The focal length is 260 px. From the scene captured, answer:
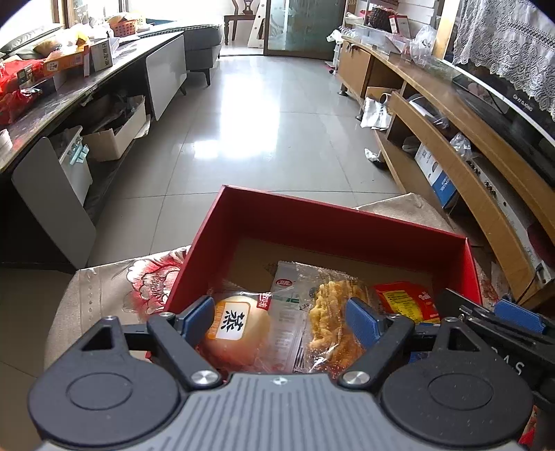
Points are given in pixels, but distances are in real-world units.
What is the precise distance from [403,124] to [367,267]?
0.663 metres

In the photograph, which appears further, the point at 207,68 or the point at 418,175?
the point at 207,68

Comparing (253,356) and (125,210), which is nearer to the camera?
(253,356)

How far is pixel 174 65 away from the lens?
89.1cm

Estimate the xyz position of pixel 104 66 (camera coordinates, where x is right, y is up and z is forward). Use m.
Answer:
(-0.474, 0.472, 0.449)

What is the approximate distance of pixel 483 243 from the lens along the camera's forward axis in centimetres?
52.0

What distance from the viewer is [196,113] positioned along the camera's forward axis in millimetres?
1037

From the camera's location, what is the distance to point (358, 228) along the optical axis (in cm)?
25.1

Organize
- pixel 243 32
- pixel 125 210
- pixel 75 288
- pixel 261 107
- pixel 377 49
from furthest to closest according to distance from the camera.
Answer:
pixel 243 32 > pixel 261 107 > pixel 377 49 > pixel 125 210 > pixel 75 288

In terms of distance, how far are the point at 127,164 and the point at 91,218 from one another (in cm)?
40.6

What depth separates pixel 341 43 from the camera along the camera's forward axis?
4.153 ft

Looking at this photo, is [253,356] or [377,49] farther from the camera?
[377,49]

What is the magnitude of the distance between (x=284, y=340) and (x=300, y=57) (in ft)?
8.110

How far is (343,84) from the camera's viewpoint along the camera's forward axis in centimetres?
126.7

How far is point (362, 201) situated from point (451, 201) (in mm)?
271

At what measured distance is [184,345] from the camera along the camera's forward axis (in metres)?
0.075

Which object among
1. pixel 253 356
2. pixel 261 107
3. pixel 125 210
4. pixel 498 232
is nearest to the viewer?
pixel 253 356

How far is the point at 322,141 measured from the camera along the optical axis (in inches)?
37.21

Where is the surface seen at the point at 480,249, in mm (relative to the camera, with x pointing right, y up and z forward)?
(503, -20, 508)

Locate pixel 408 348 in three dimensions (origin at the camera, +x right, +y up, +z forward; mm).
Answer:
(50, -42, 85)

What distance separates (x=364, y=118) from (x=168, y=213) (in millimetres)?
747

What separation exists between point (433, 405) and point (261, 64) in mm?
2166

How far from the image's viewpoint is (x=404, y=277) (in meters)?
0.272
